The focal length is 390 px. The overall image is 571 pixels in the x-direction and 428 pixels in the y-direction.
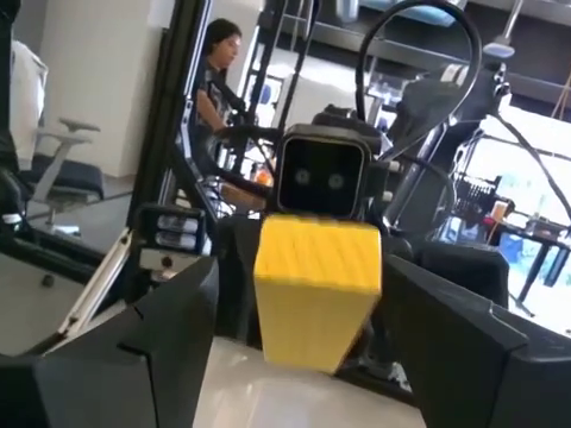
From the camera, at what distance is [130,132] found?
3.480 meters

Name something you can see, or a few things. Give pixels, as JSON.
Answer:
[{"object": "person", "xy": [217, 70]}, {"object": "office chair", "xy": [60, 168]}]

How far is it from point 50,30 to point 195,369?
423.5 centimetres

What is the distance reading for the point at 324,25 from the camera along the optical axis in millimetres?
3479

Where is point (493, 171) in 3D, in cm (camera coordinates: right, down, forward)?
(200.0, -40.8, 379.9)

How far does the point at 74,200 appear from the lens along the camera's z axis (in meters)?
2.118

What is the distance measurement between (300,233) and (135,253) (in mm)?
464

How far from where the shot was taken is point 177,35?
45.9 cm

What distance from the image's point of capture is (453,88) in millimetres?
353

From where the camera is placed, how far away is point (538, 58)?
3.675m

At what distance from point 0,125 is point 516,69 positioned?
4.267 m

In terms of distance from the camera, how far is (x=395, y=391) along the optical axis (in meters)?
0.504

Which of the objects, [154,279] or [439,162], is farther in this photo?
[154,279]

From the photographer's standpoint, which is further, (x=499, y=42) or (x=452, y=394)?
(x=499, y=42)

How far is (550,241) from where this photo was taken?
371.9cm

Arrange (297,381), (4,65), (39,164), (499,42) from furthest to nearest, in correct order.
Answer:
(499,42)
(39,164)
(4,65)
(297,381)

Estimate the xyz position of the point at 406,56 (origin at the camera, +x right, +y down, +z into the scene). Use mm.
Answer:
(1169, -1533, 3788)

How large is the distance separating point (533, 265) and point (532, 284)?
19.5 centimetres
